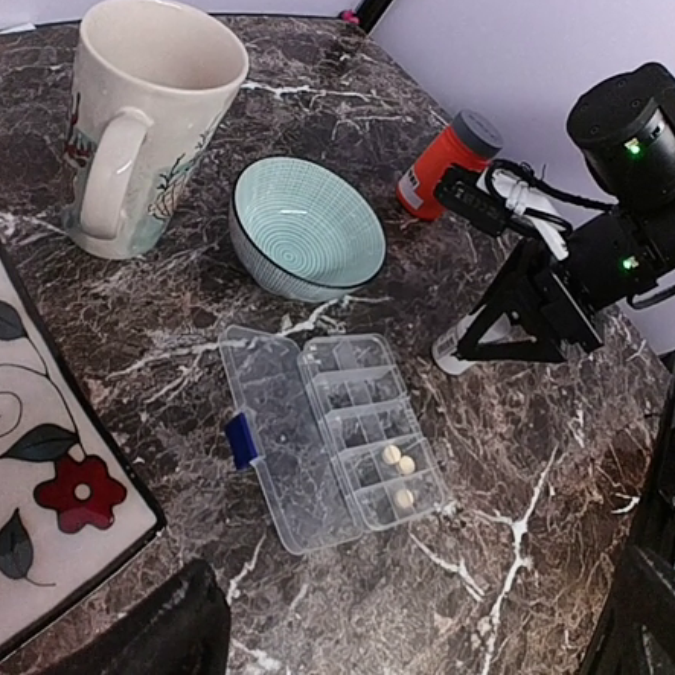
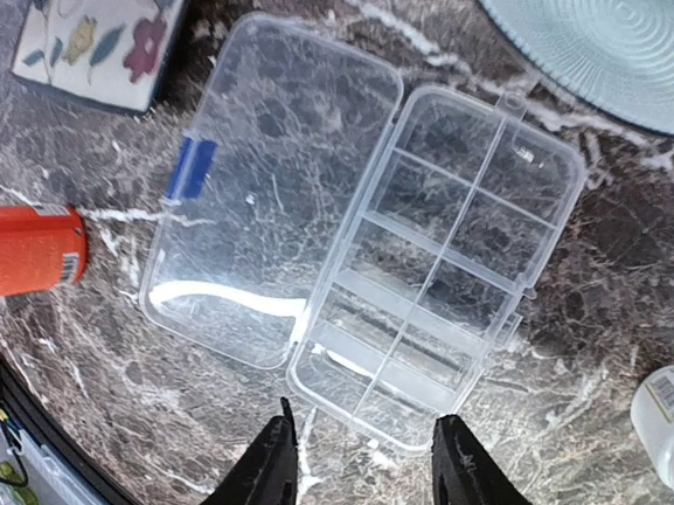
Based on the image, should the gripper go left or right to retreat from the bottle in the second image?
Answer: right
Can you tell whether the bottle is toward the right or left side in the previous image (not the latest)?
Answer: right
